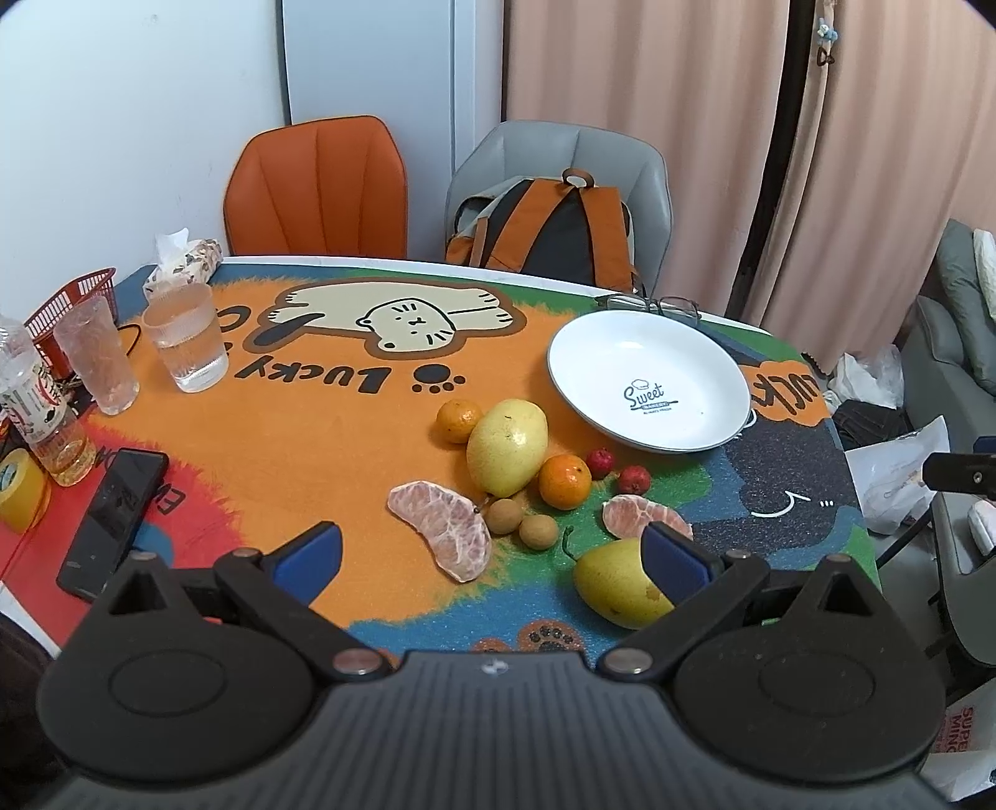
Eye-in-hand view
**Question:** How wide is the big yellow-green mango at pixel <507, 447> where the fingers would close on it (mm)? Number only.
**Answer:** 58

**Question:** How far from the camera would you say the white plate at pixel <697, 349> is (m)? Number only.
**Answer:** 0.468

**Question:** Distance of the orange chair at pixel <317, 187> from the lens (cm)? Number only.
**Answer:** 103.3

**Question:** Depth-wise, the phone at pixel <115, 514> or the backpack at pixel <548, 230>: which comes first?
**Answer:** phone

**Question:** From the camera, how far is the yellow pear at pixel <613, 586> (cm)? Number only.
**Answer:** 26.3

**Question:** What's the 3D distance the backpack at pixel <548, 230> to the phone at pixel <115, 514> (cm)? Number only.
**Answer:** 78.8

